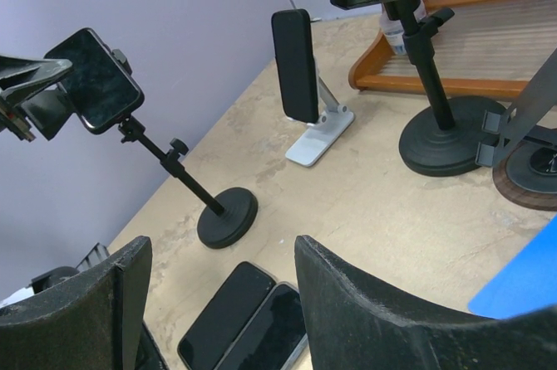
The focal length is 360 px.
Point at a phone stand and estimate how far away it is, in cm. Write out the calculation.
Pixel: (324, 132)
Opposite edges: (306, 166), (336, 98)
Apparent size = √((336 − 306)² + (166 − 98)²) = 74 px
True size ≈ 11.2 cm
Distance from the camera = focal length × true size / apparent size = 360 × 11.2 / 74 = 54.5 cm
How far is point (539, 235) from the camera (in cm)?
29.8
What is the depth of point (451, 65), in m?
0.481
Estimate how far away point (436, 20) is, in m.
0.322
